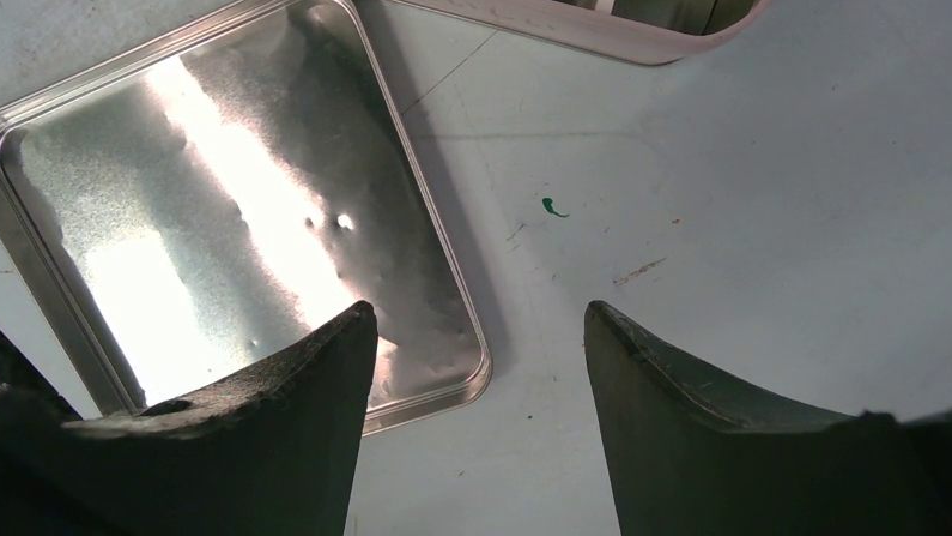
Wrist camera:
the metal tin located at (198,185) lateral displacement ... left: 12 centimetres
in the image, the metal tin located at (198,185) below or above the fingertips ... above
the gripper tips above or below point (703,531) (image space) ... above
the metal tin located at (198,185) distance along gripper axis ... 8 centimetres
